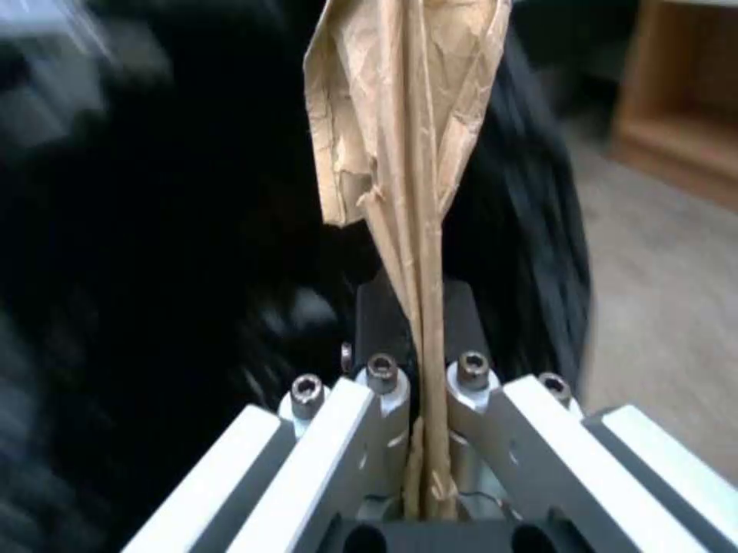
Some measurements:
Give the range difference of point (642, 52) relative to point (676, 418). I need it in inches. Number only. 16.4
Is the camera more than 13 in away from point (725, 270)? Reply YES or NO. YES.
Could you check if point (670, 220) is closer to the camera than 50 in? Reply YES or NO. YES.
